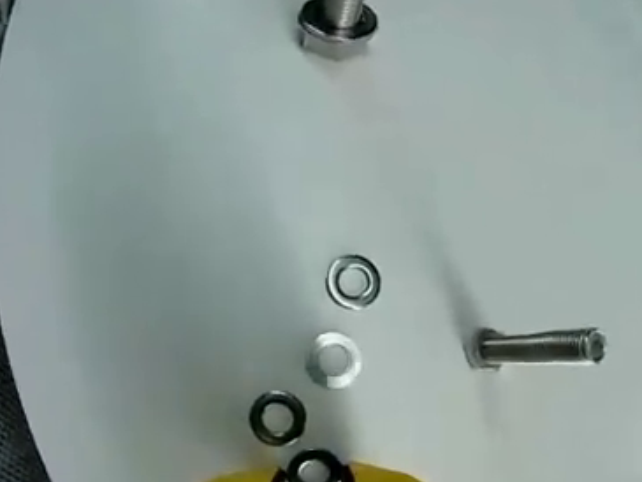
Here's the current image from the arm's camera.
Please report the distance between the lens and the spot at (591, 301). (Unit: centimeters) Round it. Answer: 14
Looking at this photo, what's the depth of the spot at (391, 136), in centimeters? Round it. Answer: 15
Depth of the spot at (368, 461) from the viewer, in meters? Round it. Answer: 0.11
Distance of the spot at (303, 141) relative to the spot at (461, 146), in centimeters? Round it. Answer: 7
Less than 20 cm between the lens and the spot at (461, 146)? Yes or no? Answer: Yes
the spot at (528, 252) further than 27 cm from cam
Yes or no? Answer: No
